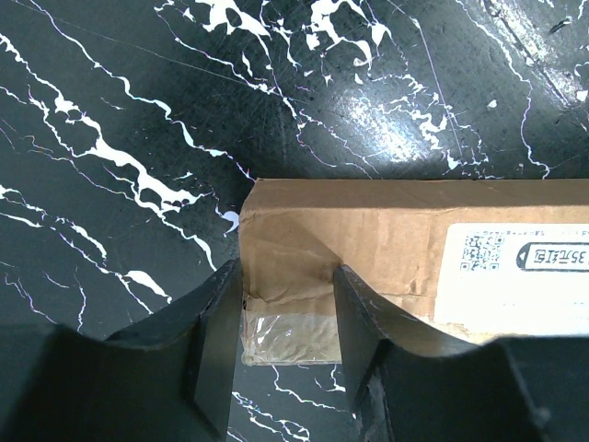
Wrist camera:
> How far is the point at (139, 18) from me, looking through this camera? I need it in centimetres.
18.0cm
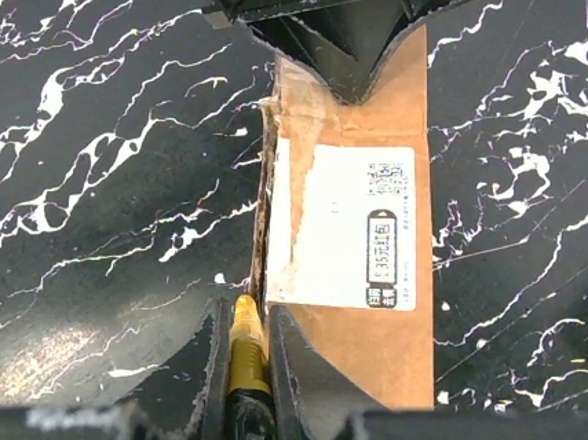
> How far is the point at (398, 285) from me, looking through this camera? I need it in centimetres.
22.4cm
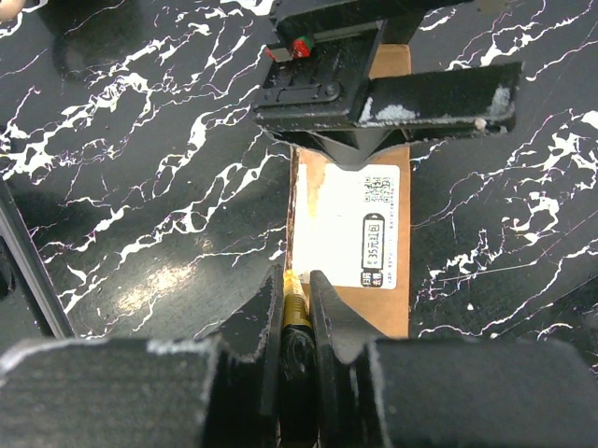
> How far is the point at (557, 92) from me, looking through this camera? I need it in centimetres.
30.2cm
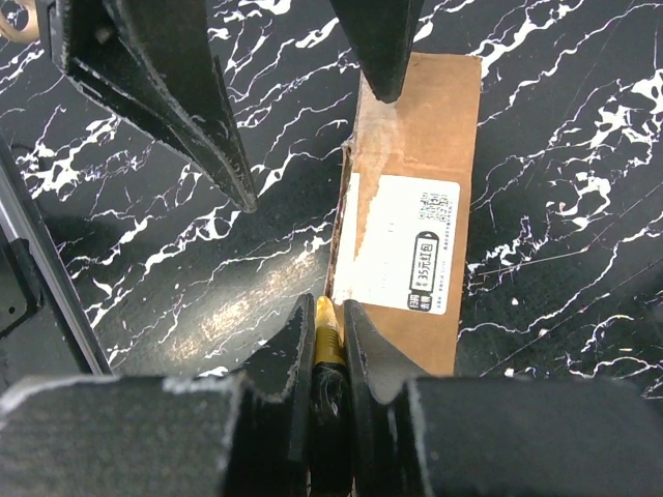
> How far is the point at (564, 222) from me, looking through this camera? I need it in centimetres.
28.7cm
